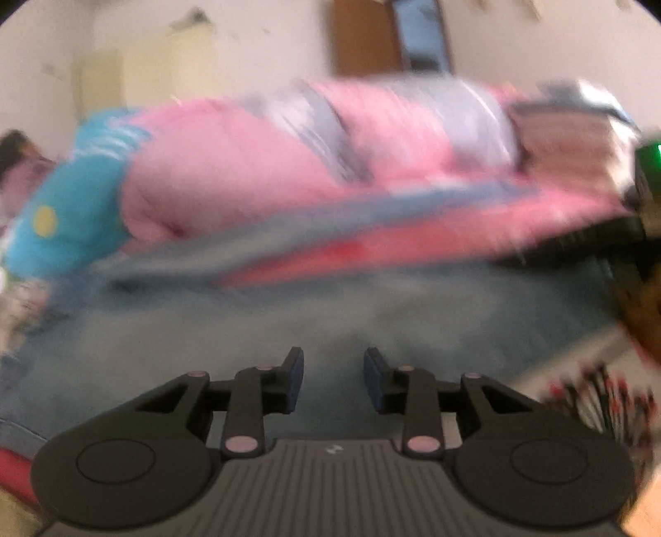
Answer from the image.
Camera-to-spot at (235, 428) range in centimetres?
6.6 centimetres

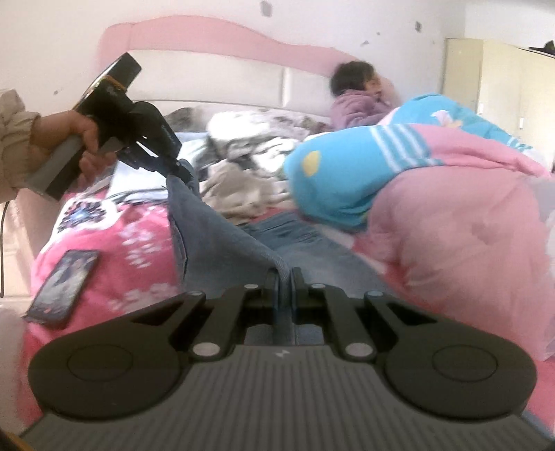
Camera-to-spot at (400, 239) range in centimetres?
38.4 centimetres

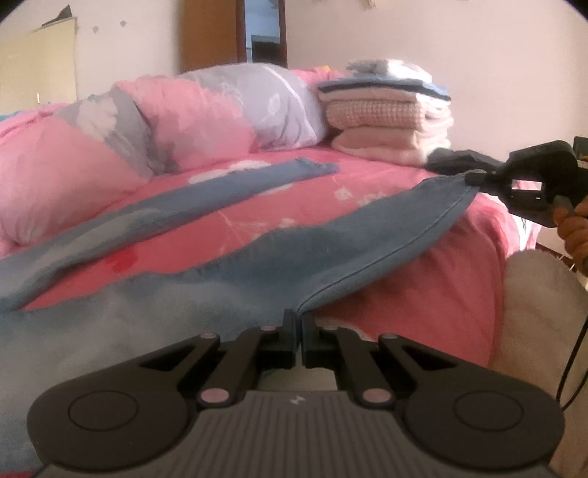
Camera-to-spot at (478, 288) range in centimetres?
21.2 centimetres

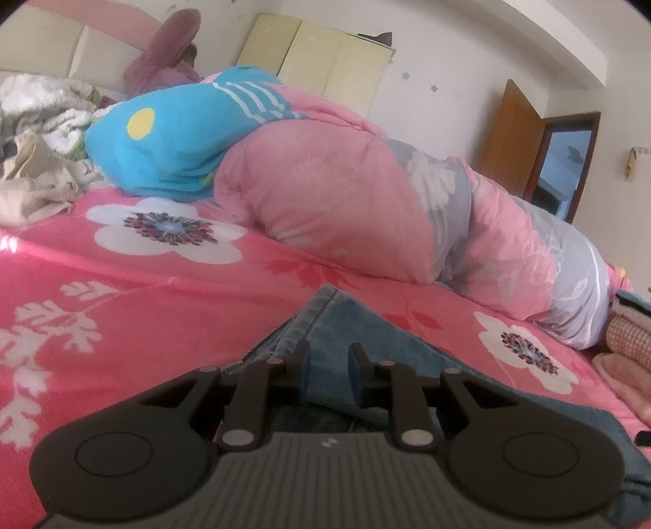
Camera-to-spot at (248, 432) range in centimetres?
6.2 centimetres

